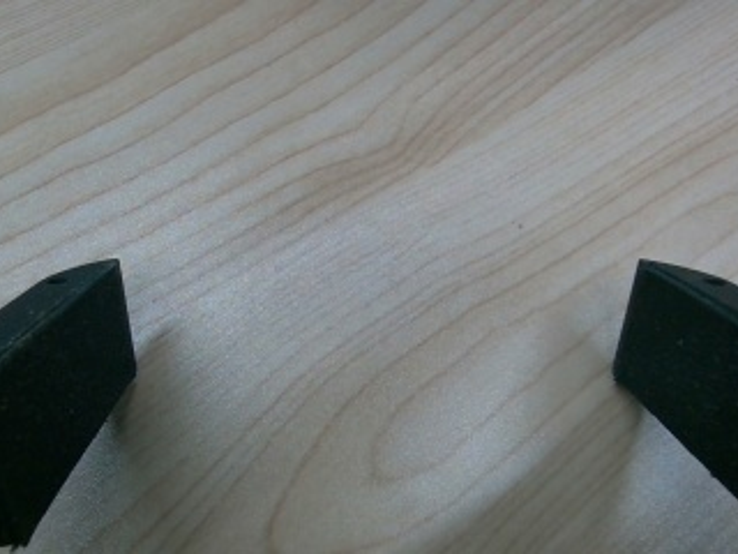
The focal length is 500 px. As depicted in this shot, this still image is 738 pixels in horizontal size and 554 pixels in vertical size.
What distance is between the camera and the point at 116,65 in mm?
123

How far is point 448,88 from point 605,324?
6.7 cm

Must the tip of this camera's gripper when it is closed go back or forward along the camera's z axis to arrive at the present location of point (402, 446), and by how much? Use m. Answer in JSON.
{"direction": "back", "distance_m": 0.021}

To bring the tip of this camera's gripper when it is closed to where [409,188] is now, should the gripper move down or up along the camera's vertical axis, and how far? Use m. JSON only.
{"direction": "up", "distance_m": 0.022}

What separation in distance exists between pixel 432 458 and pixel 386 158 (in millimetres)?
66

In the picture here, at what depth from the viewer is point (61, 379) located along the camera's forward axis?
6.4cm

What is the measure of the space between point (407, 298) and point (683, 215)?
0.065 meters

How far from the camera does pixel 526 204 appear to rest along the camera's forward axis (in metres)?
0.114

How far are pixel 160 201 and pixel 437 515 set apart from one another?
85 millimetres

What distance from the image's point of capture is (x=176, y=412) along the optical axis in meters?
0.091

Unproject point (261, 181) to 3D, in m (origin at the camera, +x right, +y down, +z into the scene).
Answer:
(-0.024, -0.022, 0.112)

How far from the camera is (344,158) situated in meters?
0.116

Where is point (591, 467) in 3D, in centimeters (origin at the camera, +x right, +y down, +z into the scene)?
(4.0, 3.4, 9.2)

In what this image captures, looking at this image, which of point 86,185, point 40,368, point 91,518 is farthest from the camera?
point 86,185

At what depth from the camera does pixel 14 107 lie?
0.381 feet

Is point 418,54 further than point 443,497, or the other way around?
point 418,54

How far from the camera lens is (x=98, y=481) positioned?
8.5 centimetres

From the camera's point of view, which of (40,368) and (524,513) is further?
(524,513)

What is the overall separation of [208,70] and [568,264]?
9.8cm

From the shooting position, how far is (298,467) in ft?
0.290

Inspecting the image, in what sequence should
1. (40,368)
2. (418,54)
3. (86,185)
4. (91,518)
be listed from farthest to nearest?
1. (418,54)
2. (86,185)
3. (91,518)
4. (40,368)

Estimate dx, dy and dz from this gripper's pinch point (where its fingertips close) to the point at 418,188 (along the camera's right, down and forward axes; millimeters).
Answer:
(9, -22, 1)

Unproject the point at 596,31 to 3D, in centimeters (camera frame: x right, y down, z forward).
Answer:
(6.0, -6.6, 13.8)

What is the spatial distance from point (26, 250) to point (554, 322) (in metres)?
0.111

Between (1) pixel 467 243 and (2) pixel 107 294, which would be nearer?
(2) pixel 107 294

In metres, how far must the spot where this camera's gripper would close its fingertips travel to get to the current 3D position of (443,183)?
0.028

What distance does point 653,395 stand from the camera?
82 mm
